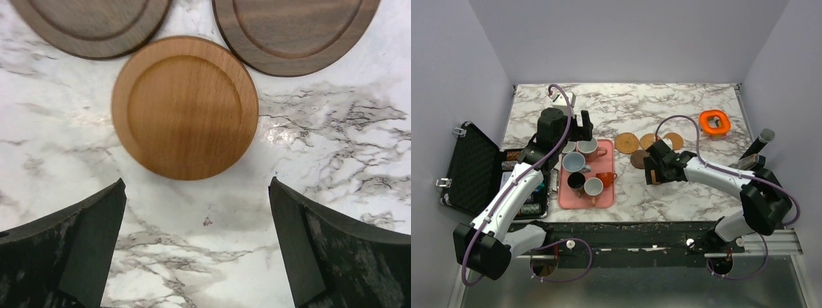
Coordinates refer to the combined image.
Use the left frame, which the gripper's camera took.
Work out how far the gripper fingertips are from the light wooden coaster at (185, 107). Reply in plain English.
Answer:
50 mm from the fingertips.
